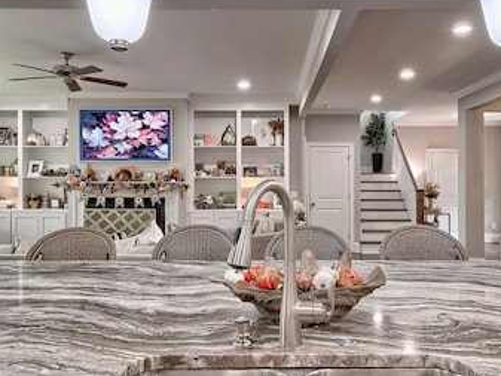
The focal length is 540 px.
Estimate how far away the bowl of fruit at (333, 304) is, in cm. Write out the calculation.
Endpoints: (232, 294), (386, 279)
Real size ≈ 37.8 cm
Size in pixels = sqrt((386 - 232)^2 + (294 - 279)^2) = 155 px
Depth = focal length * real size / size in pixels = 540 * 37.8 / 155 = 131.7 cm
